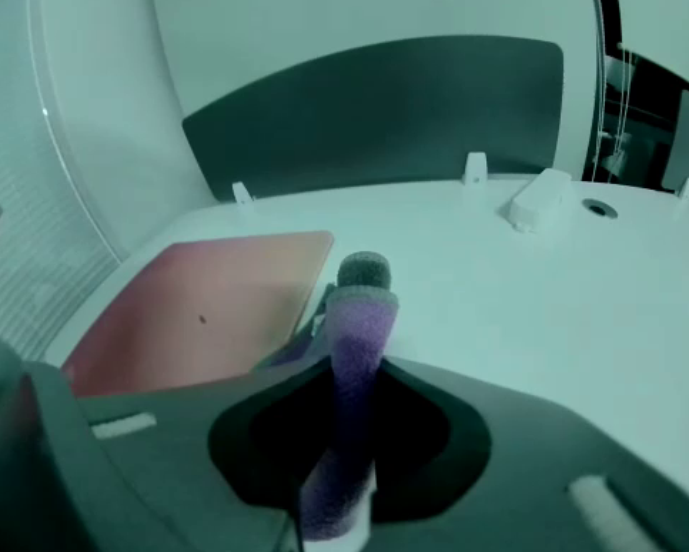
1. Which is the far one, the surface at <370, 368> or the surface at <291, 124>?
surface at <291, 124>
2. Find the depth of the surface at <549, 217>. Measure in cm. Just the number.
21.9
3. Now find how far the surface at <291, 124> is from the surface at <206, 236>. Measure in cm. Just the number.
31.3
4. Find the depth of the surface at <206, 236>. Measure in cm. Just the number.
45.6
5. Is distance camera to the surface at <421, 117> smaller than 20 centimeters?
No
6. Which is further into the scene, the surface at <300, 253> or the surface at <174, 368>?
surface at <300, 253>
